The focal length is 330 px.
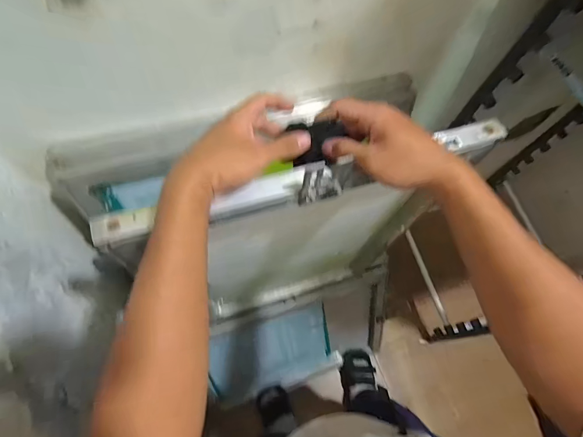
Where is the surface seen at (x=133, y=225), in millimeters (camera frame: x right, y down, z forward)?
(-154, 7, 321)

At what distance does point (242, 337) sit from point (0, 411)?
2.373ft

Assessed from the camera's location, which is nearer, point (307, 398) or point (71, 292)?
point (71, 292)

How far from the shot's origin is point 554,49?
38.64 inches

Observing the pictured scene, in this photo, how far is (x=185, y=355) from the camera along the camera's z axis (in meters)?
0.26

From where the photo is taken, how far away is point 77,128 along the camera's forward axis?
0.56 m

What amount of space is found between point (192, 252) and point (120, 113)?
0.43 m

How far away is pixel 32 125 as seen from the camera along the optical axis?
51.0 cm

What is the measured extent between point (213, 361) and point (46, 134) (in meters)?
0.80

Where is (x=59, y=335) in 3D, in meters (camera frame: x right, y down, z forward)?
(-0.373, 0.188, 0.531)

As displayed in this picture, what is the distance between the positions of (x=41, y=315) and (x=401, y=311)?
123.0 cm

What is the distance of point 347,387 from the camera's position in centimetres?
123.1

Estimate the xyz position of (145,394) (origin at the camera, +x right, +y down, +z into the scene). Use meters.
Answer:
(-0.105, 0.127, 0.238)

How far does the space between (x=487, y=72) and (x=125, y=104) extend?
0.75 m

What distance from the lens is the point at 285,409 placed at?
1.17m

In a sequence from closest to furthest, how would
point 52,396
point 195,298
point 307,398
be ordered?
1. point 195,298
2. point 52,396
3. point 307,398

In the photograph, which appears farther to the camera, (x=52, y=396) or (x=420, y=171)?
(x=52, y=396)

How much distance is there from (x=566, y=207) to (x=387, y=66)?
3.292 ft

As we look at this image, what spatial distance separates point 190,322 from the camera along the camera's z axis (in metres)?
0.27

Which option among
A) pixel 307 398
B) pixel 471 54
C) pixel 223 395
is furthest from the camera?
pixel 307 398

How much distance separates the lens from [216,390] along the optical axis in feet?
3.50

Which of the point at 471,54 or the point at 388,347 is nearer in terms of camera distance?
the point at 471,54

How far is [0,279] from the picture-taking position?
450 millimetres
